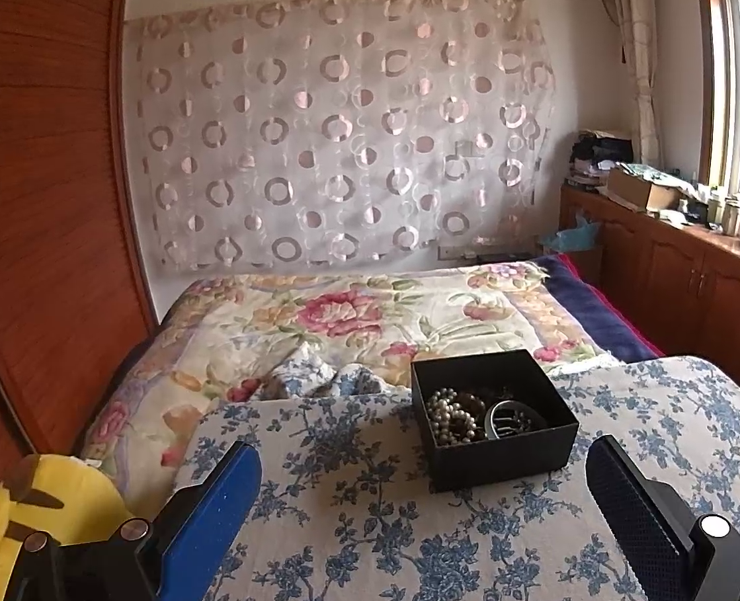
**Question:** What margin of depth does point x=653, y=326 have over point x=572, y=560?
**Answer:** 124cm

**Question:** What margin of depth does point x=661, y=112 have over point x=715, y=108?
**Answer:** 37cm

**Question:** What margin of depth does point x=465, y=174 have over point x=126, y=474?
**Answer:** 149cm

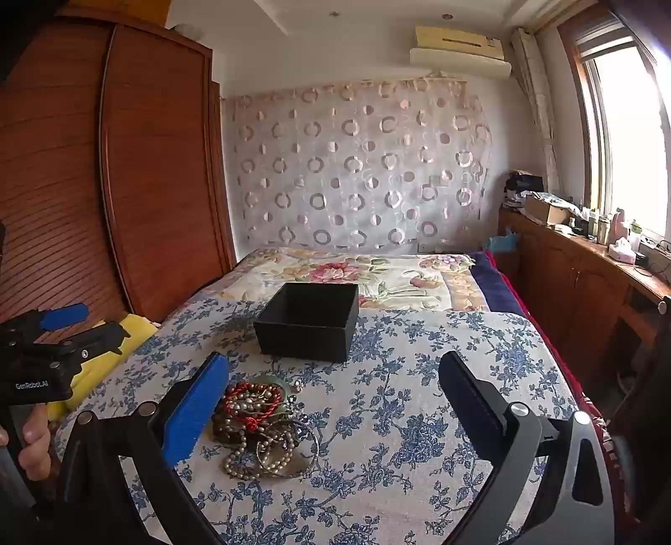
**Question:** What margin of depth does point x=507, y=107 have over point x=223, y=318?
**Answer:** 102cm

**Question:** What margin of depth does point x=166, y=113 have over point x=336, y=435?
**Answer:** 59cm

**Question:** What margin of depth does point x=220, y=138 have over point x=308, y=379?
**Answer:** 164cm

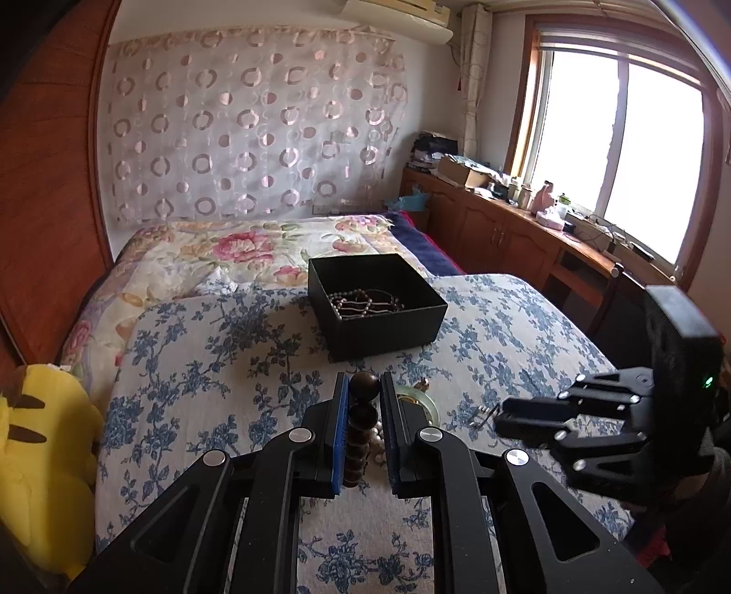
**Question:** What margin of depth does point x=294, y=203 have over point x=338, y=468?
**Answer:** 192cm

**Question:** What margin of depth does point x=269, y=177 have over point x=183, y=239?
**Answer:** 75cm

**Question:** What margin of depth does point x=337, y=151 have over point x=242, y=236?
**Answer:** 71cm

